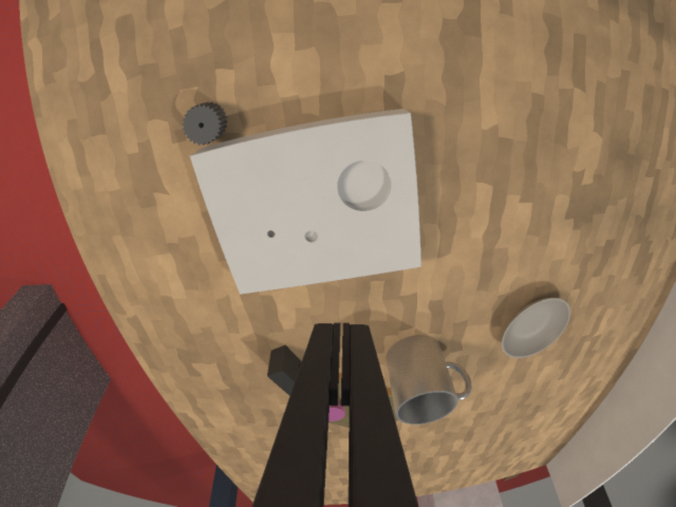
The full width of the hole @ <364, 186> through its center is 5.2 centimetres.
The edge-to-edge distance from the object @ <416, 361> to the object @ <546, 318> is 6.6 centimetres.
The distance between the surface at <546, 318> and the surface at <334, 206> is 39.3 centimetres.
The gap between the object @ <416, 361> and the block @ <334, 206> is 14.1 centimetres.
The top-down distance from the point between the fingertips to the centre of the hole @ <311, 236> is 7.9 centimetres.
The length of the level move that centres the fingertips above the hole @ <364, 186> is 3.8 centimetres.
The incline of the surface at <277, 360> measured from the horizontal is 90°.
